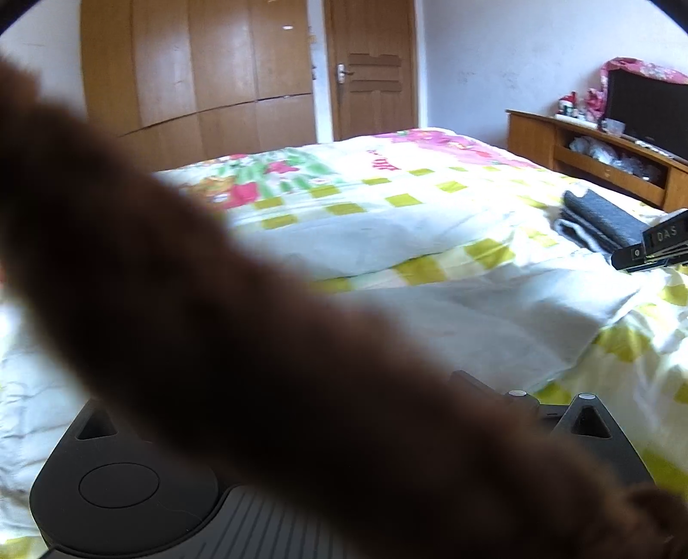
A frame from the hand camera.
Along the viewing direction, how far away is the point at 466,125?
7.8 feet
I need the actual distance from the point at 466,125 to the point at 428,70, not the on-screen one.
2.7 feet
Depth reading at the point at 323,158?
2.8 feet
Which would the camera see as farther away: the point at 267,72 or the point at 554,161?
the point at 267,72
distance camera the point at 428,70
8.5 feet
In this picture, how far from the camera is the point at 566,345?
0.8 feet
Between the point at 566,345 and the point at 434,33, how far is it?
11.0 feet
